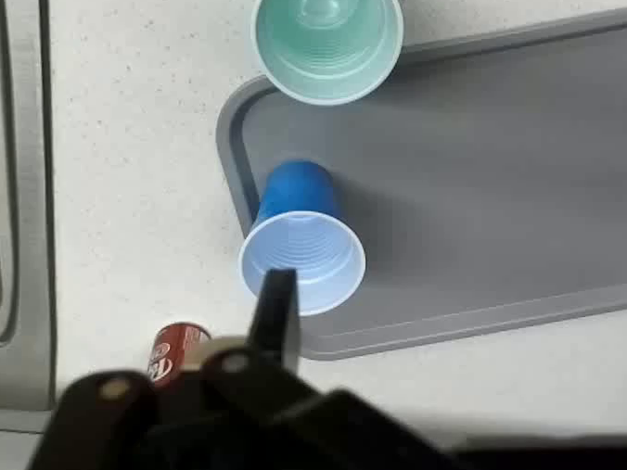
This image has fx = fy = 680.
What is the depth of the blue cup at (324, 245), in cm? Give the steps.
Actual size ≈ 8.8 cm
Endpoints: (256, 218), (365, 261)
Size in pixels = √((365 − 256)² + (261 − 218)²) = 117 px
Distance = focal length × actual size ÷ size in pixels = 680 × 8.8 ÷ 117 = 51.1 cm
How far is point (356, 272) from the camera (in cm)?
50.3
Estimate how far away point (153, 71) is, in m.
0.533
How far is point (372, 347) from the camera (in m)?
0.679
